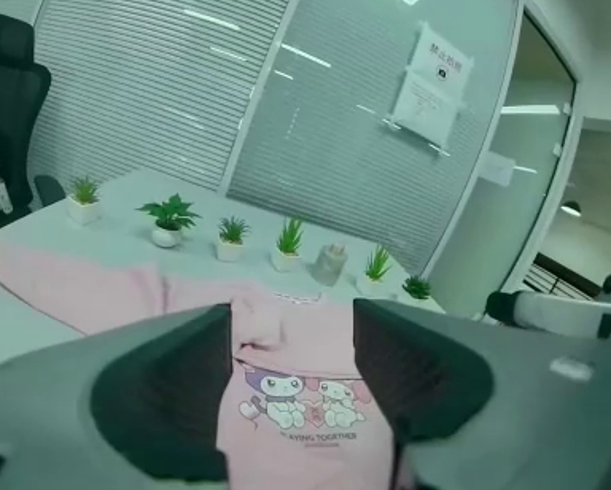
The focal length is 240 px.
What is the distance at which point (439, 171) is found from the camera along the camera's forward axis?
3.369 feet

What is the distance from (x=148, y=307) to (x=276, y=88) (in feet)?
2.620

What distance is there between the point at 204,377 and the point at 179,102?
92.2cm

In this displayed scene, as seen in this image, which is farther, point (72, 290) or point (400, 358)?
point (72, 290)

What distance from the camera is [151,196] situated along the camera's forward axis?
589 mm

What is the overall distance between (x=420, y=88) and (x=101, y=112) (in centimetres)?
130.9

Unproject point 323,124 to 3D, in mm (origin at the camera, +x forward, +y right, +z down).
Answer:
(835, 76, -453)

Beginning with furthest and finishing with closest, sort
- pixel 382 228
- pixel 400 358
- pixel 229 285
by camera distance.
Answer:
pixel 382 228 → pixel 229 285 → pixel 400 358

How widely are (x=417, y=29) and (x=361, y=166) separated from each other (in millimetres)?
652

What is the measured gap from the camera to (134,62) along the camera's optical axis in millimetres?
580

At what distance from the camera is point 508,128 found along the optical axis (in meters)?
1.293

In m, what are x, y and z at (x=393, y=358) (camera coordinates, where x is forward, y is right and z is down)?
(0.080, 0.030, 0.039)

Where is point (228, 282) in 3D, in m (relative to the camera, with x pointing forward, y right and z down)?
(0.440, -0.141, 0.073)

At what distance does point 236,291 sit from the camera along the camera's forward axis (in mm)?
424

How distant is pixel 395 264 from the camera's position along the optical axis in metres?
0.875

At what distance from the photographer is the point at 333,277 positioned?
22.52 inches

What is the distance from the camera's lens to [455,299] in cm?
167.5

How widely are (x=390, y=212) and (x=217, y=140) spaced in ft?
2.651

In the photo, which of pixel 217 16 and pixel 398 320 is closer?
pixel 398 320

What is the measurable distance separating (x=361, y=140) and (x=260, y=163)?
42.1cm

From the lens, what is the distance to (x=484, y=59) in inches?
31.52

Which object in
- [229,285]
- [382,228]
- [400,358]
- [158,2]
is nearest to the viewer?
[400,358]

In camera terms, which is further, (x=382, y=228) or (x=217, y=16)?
(x=382, y=228)
